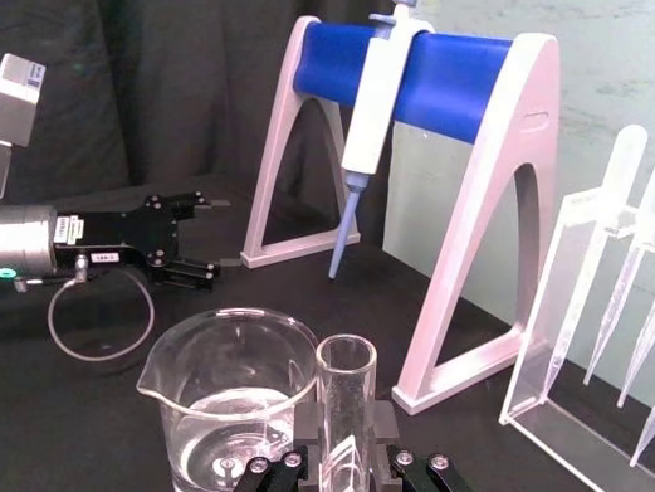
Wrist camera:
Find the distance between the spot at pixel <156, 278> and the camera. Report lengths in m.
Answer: It's roughly 0.405 m from the lens.
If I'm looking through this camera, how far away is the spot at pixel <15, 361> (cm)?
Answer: It's 42.3 cm away.
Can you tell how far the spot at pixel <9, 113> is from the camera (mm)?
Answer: Its depth is about 294 mm.
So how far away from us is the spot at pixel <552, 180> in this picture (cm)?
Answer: That's 37.3 cm.
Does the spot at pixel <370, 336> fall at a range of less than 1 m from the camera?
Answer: Yes
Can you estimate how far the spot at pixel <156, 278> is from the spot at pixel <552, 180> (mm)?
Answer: Approximately 319 mm.
